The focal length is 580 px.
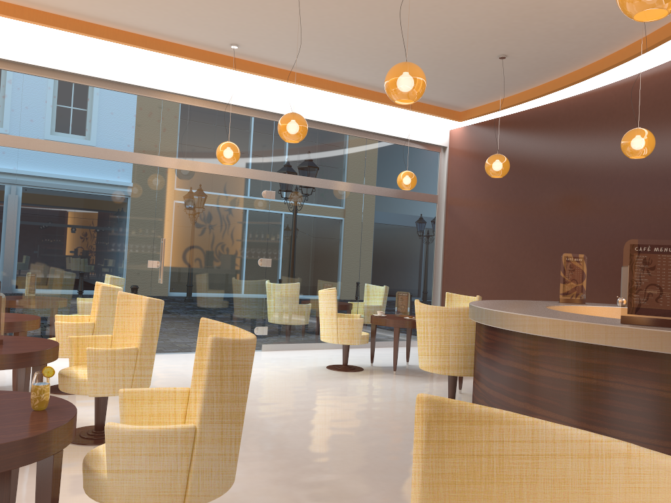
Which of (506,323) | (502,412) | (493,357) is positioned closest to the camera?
(502,412)

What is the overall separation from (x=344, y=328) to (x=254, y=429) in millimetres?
2722

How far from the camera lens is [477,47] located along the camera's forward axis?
6931mm

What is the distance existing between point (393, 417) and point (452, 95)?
18.2 ft

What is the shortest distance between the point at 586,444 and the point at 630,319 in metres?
1.85

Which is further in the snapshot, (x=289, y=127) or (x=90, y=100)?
(x=90, y=100)

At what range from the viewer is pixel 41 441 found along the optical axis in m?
1.99

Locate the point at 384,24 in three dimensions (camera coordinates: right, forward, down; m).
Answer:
(0.54, 6.42, -2.51)

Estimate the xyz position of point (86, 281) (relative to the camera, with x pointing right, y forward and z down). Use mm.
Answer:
(-3127, 7287, 374)

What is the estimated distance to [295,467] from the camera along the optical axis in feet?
12.2

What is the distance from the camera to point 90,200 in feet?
24.0

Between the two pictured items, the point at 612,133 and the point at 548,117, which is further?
the point at 548,117

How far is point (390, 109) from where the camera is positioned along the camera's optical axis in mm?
9395

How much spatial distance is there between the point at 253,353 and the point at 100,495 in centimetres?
78

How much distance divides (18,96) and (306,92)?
12.5ft

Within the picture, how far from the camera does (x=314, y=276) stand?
895 centimetres

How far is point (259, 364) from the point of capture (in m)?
7.41

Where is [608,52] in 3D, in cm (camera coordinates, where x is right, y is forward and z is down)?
(323, 688, -235)

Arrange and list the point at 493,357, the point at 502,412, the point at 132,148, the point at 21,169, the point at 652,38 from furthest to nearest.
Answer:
the point at 132,148
the point at 21,169
the point at 652,38
the point at 493,357
the point at 502,412

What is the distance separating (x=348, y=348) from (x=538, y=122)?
4.33 m

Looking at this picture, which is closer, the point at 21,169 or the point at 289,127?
the point at 289,127

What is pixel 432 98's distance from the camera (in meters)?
9.08

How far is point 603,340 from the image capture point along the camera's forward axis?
8.97 ft
